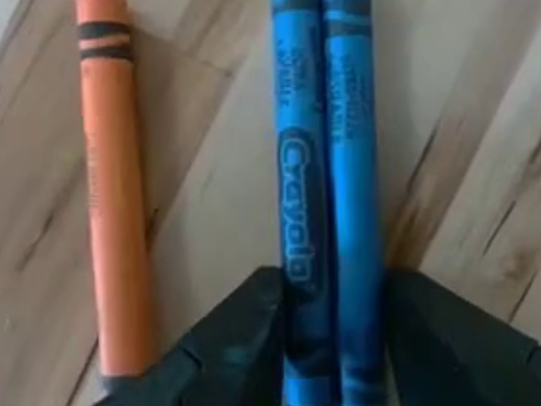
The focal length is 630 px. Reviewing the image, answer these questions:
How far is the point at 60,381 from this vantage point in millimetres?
117

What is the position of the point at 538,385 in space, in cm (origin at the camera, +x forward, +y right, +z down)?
(6.4, 2.8, 1.9)

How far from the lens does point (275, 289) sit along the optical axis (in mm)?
94

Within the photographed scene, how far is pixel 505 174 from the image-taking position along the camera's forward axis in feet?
0.349

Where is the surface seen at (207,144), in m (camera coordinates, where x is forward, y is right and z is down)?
(0.113, -0.011, -0.011)

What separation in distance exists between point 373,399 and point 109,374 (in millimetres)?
46

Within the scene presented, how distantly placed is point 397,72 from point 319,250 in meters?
0.034

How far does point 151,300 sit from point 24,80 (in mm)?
47

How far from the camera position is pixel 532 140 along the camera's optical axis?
0.347ft

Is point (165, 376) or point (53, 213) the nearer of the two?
point (165, 376)

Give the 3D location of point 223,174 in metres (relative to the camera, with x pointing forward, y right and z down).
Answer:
(0.113, -0.008, -0.005)

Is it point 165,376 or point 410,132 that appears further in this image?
point 410,132

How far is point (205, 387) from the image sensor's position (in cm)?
6.5

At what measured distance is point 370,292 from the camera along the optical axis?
0.337 feet

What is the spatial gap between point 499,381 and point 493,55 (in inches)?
2.43

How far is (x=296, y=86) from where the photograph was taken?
0.103 m

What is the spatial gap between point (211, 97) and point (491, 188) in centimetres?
5.2

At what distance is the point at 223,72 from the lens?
11.2 cm

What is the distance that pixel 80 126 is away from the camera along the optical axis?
0.380 feet

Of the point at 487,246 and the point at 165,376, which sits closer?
the point at 165,376

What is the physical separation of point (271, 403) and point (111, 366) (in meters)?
0.040
